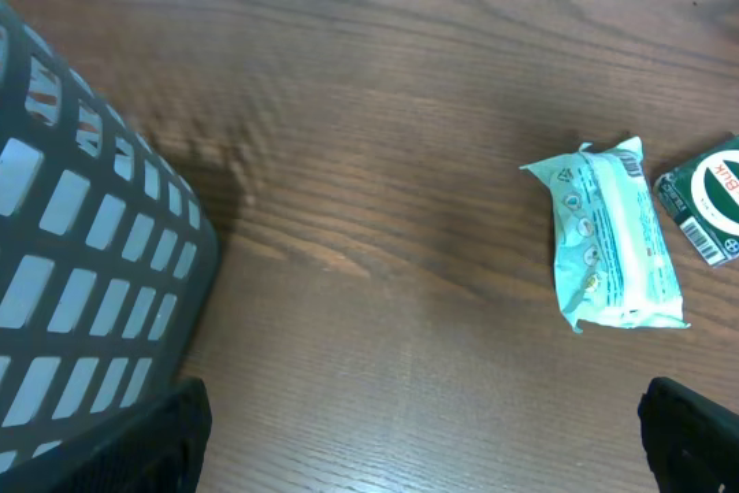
The pale green packet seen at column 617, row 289: left or right of the hand? Answer in JSON.
=> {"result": "right"}
In this image, how far are the gripper's fingertips from the small green box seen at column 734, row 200? Report lengths in cm. Answer in JSON.
=> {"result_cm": 26.1}
how far away is the pale green packet from the camera in this shot
Report lengths in cm. Answer in JSON.
=> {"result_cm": 24.7}
